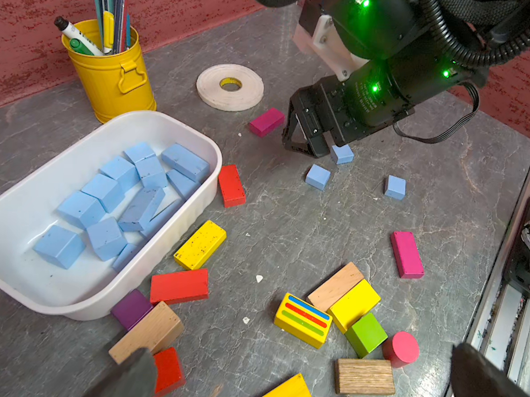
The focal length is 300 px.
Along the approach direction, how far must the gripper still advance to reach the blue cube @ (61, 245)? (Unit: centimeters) 20.3 cm
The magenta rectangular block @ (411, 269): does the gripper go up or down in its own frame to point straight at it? down
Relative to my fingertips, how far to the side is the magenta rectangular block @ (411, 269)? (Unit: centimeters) right by 14.2 cm
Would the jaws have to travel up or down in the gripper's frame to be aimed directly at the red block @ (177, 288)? down
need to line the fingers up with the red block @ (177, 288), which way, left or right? left
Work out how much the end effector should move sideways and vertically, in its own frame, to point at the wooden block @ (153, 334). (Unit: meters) left by 0.146 m / down by 0.161 m
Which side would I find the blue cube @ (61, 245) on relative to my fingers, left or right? left
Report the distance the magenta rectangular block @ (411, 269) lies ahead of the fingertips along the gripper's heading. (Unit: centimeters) 24.4 cm
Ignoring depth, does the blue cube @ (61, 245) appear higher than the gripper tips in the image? yes
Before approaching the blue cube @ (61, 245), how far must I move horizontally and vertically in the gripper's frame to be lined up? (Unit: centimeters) left by 26.2 cm / down by 11.0 cm
